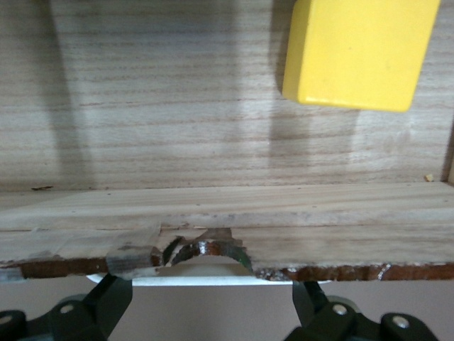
- the yellow block at (357, 51) left/right of gripper: Right.
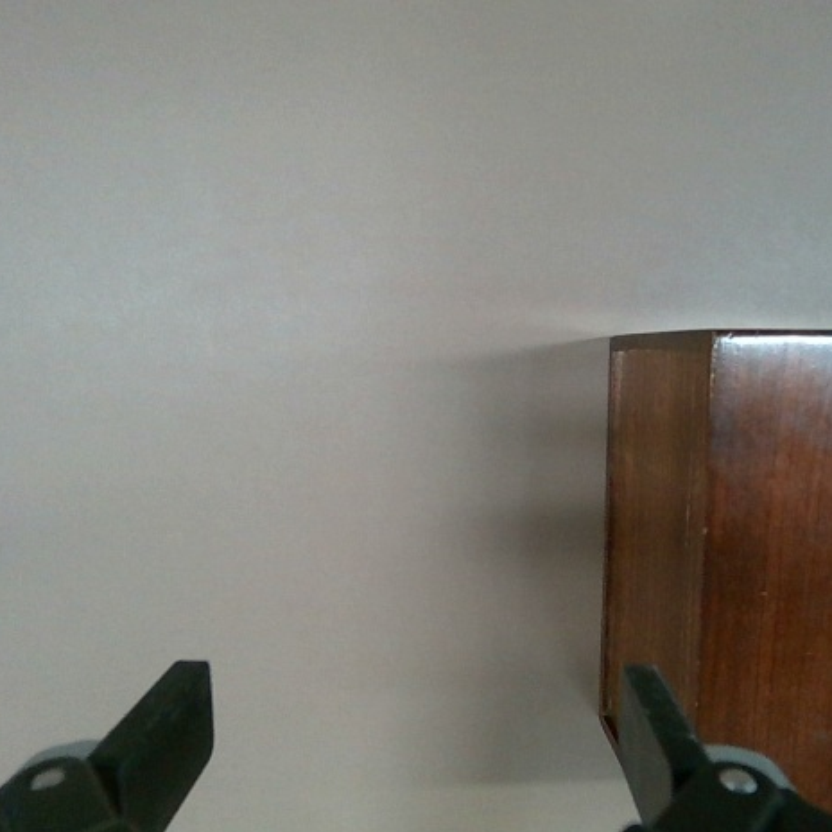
- the block at (818, 501) left/right of gripper: Right.
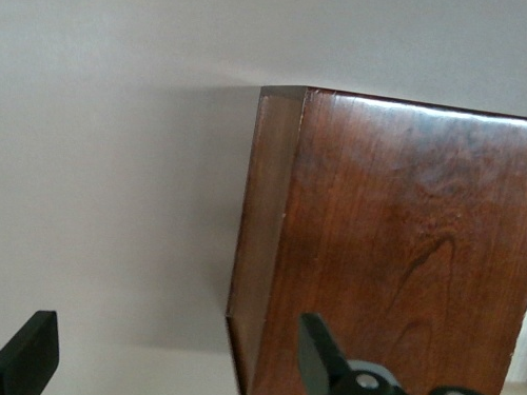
- the block at (388, 222) left/right of gripper: Right.
